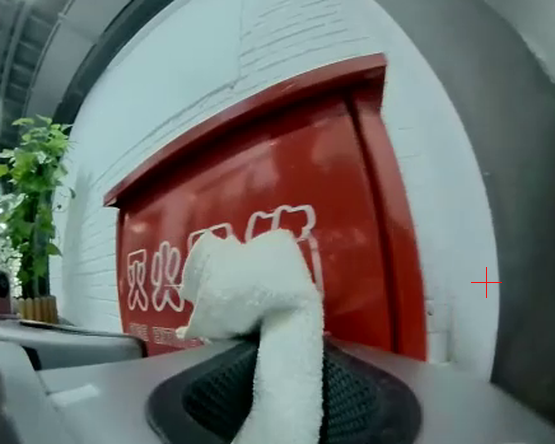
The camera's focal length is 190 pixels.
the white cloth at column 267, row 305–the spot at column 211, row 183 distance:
5 in
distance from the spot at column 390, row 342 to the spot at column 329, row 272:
2 in
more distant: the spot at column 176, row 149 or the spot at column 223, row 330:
The spot at column 176, row 149
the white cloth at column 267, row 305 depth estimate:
3 in
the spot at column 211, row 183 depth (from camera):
6 in
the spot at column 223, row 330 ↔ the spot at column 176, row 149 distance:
7 in
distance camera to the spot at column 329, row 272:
4 in
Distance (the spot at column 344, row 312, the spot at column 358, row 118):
5 in
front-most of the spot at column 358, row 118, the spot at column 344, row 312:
The spot at column 344, row 312
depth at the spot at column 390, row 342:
3 in
